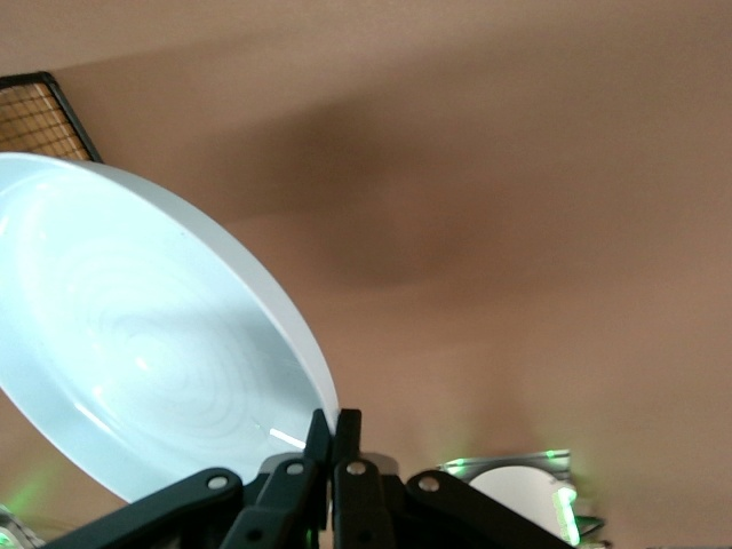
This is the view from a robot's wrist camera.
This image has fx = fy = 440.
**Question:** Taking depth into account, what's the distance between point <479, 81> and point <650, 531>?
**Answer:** 0.792 m

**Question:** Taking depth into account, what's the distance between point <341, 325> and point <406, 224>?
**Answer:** 0.159 m

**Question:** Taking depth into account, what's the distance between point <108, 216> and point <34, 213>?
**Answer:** 0.032 m

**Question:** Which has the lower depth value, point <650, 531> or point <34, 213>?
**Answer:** Point <34, 213>

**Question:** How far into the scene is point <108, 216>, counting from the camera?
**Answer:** 0.153 m

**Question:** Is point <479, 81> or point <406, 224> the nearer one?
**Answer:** Point <479, 81>

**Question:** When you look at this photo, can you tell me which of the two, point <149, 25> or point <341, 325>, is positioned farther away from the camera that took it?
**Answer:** Point <341, 325>

